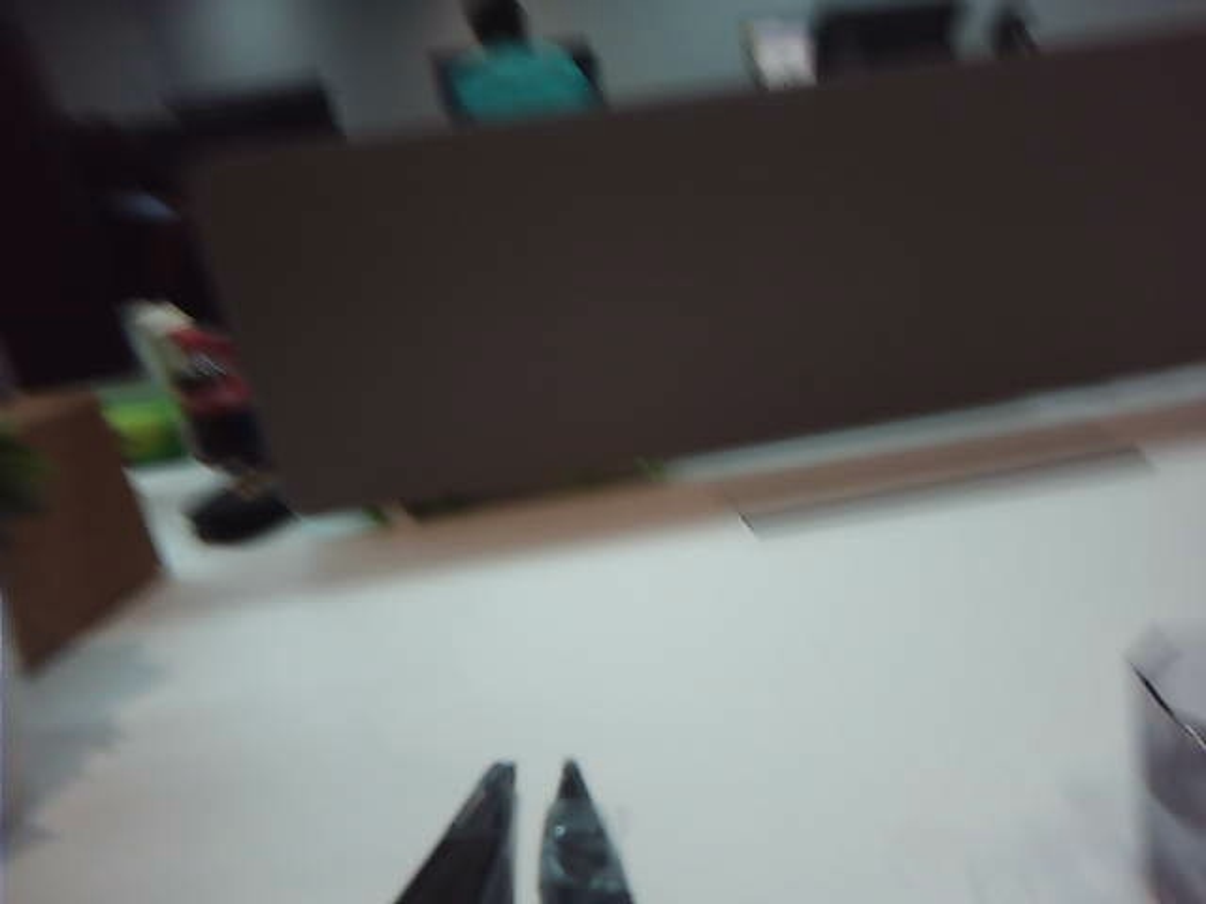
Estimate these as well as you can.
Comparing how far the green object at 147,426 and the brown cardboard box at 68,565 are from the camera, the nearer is the brown cardboard box.
